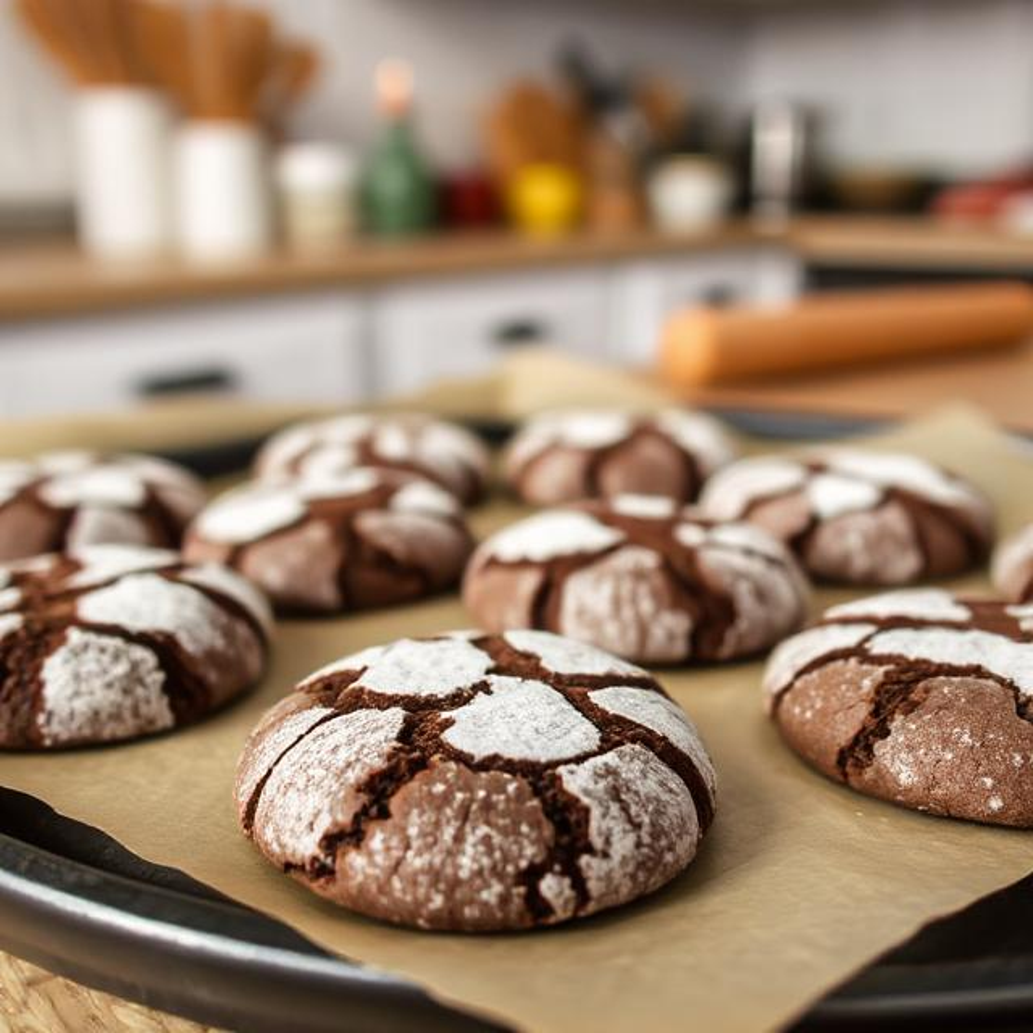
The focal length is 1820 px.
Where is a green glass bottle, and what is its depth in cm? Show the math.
Pixel: (396, 163)
Opposite edges: (394, 62), (397, 234)
Size in the image = sqrt((397 - 394)**2 + (234 - 62)**2) = 172 px
Physical size ~ 19.3 cm
Distance = focal length * physical size / size in the image = 1820 * 19.3 / 172 = 204.2 cm
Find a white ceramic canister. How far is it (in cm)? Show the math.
Pixel: (121, 171)
Opposite edges: (118, 86), (126, 257)
Size in the image = sqrt((126 - 118)**2 + (257 - 86)**2) = 171 px
Physical size ~ 17.4 cm
Distance = focal length * physical size / size in the image = 1820 * 17.4 / 171 = 185.2 cm
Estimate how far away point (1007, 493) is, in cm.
124.5
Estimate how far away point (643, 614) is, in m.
1.077
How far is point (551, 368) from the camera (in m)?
1.418
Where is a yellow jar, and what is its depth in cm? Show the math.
Pixel: (544, 199)
Opposite edges: (507, 209), (581, 191)
Size in the image = sqrt((581 - 507)**2 + (209 - 191)**2) = 76 px
Physical size ~ 9.0 cm
Distance = focal length * physical size / size in the image = 1820 * 9.0 / 76 = 215.5 cm
